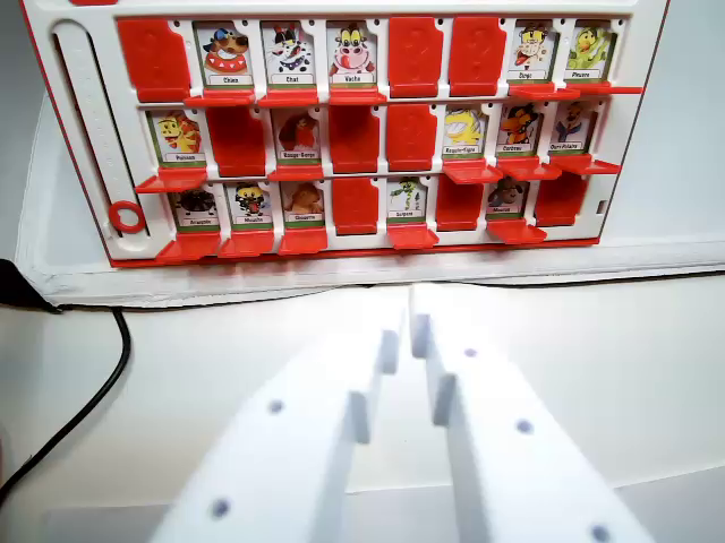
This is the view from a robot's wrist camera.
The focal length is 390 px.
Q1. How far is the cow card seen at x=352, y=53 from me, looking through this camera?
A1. 0.202 meters.

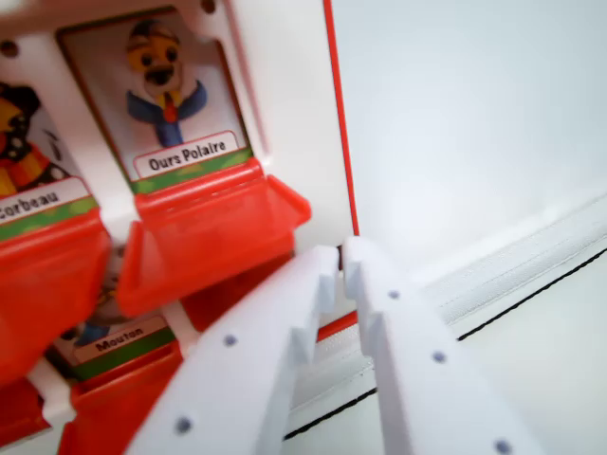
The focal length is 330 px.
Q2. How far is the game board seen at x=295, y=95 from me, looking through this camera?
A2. 0.068 meters.

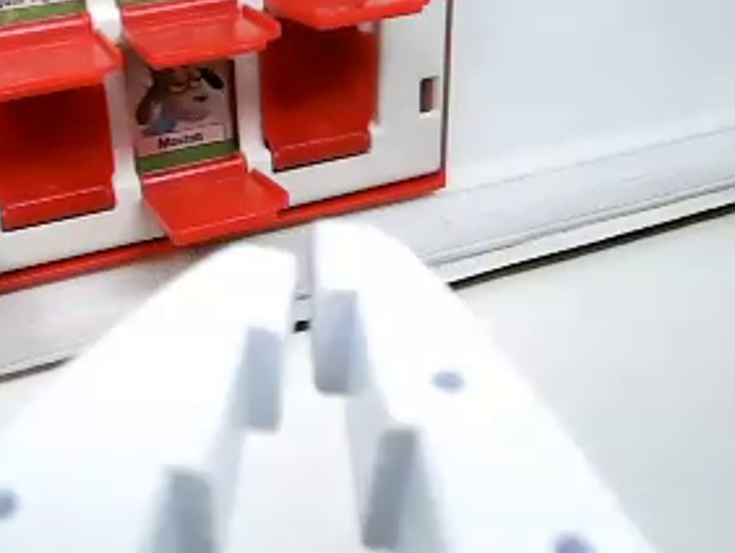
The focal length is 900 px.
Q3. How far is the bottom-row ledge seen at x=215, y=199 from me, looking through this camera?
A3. 0.198 meters.

